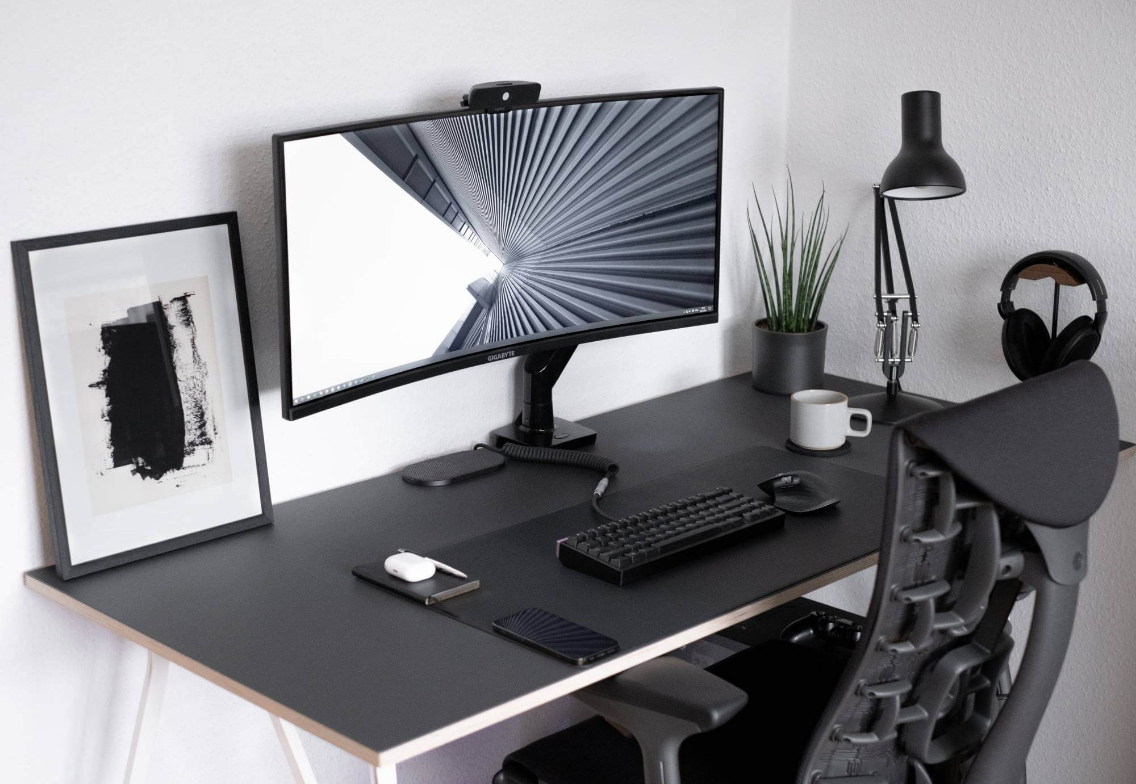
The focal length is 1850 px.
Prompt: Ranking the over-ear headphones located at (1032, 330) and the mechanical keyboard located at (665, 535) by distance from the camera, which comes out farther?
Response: the over-ear headphones

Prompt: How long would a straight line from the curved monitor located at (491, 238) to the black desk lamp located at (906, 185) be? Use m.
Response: Estimated: 0.653 m.

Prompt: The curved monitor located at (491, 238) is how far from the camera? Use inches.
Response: It's roughly 107.3 in from the lens.

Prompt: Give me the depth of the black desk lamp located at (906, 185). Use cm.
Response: Around 284.9 cm.

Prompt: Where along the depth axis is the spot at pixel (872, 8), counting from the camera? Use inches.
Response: About 123.4 in from the camera.

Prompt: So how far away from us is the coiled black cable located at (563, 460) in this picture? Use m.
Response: I'd estimate 2.854 m.

